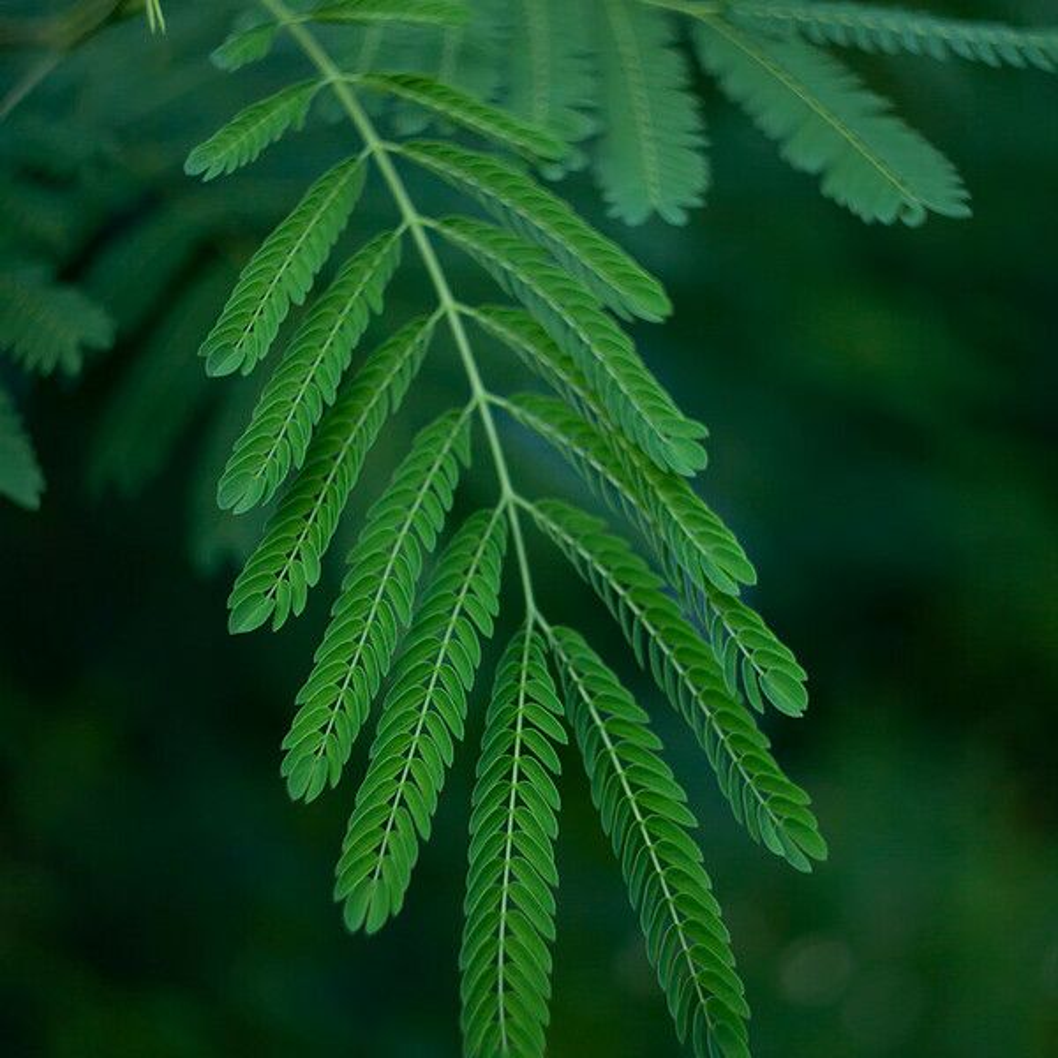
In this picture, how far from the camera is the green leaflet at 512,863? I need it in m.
About 0.380 m.
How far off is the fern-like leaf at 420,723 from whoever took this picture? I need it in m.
About 0.388 m.
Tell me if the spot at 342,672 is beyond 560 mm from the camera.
No.
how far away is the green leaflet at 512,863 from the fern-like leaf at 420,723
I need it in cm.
About 2.9 cm.
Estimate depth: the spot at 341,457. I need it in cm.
About 41.1 cm.
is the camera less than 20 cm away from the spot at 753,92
No.
